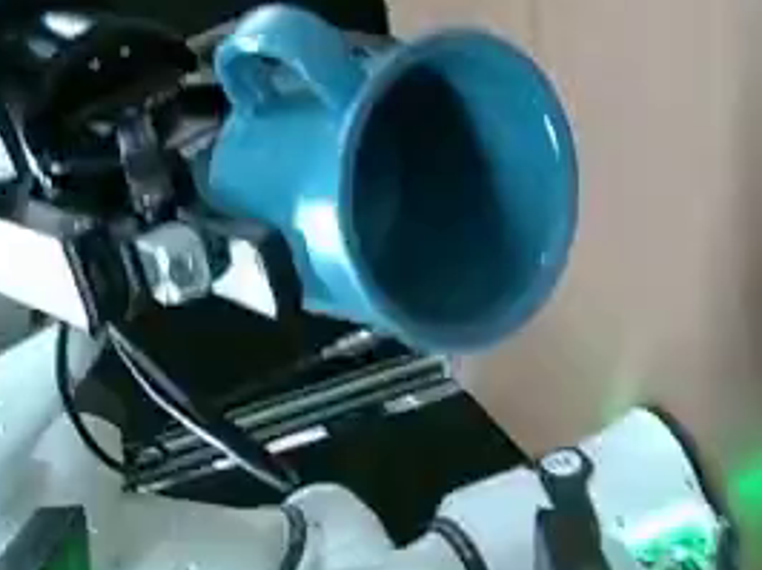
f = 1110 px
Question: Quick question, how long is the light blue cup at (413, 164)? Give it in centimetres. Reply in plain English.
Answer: Tip to tip, the light blue cup at (413, 164) measures about 10 centimetres.

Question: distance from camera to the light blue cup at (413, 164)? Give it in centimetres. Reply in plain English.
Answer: The light blue cup at (413, 164) lies at roughly 31 centimetres from the camera.

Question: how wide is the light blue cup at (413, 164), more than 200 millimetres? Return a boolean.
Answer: False

